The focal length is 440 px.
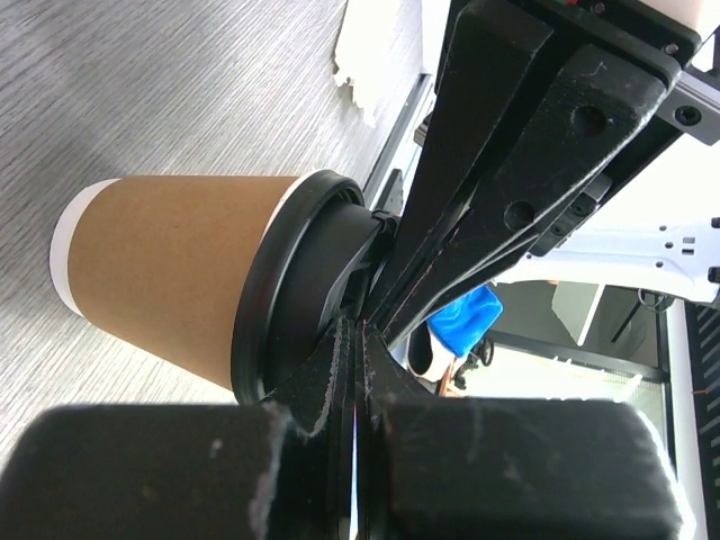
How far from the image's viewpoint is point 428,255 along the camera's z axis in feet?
0.486

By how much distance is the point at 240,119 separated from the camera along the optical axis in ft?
0.819

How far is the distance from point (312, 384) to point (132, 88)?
156 mm

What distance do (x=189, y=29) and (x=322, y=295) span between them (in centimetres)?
15.4

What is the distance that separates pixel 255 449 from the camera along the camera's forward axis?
0.032 m

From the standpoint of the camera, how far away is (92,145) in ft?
0.544

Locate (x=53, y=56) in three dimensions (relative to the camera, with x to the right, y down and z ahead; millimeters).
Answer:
(-103, -72, 146)

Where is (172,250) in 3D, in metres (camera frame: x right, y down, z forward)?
(-0.058, -0.007, 0.135)

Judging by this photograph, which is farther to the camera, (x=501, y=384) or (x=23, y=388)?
(x=501, y=384)

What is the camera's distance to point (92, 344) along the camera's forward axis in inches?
7.25

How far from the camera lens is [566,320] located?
1.184 m

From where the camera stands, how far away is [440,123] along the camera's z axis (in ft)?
0.418

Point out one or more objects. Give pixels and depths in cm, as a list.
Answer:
- black lid (302, 295): 12.6 cm

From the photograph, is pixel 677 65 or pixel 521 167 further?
pixel 521 167

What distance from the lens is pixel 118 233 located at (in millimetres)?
145

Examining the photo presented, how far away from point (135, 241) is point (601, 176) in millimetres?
155

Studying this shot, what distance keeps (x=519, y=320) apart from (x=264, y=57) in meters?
4.385

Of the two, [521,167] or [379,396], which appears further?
[521,167]
